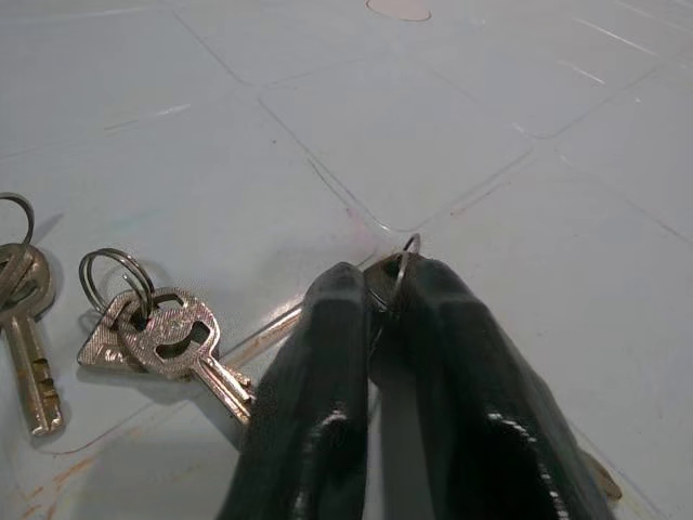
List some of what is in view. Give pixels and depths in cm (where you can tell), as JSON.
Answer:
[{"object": "key ring", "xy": [402, 268]}, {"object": "keys", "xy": [162, 337], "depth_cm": 9.6}]

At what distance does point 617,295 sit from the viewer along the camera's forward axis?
0.131 m

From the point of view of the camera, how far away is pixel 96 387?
9.5 cm

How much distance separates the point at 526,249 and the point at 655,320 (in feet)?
0.130

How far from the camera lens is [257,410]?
2.58 inches

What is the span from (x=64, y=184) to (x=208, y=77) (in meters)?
0.080

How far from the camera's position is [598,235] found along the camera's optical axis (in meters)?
0.150

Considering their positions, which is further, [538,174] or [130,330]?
[538,174]

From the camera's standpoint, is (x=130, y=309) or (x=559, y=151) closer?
(x=130, y=309)

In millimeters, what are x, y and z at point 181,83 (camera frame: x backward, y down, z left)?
(-180, -69, 68)

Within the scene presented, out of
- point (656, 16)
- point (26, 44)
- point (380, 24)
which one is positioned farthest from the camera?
point (656, 16)

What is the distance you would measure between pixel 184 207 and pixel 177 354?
5.2 centimetres

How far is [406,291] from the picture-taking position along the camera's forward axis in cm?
9.7

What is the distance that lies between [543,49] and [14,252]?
0.287 meters

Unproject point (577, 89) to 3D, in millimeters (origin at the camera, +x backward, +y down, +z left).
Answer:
(-232, -86, -120)

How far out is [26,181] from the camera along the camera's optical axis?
132 mm

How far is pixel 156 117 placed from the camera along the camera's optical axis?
16.2 cm

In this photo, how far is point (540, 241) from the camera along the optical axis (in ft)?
0.470
